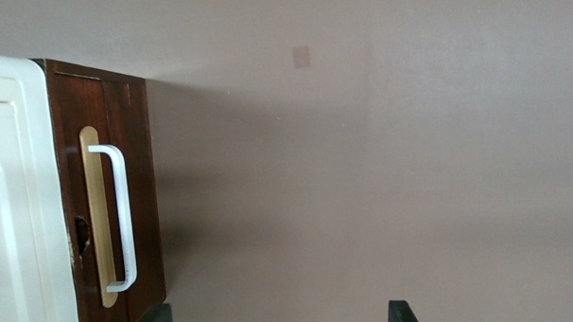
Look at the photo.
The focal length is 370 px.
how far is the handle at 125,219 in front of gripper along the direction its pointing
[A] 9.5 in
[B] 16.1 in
A
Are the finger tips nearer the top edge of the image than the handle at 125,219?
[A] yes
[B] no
B
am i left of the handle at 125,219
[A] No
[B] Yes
A
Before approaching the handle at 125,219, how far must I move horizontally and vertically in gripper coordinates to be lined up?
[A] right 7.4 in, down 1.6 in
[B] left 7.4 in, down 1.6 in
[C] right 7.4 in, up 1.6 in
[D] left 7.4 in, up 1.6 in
B
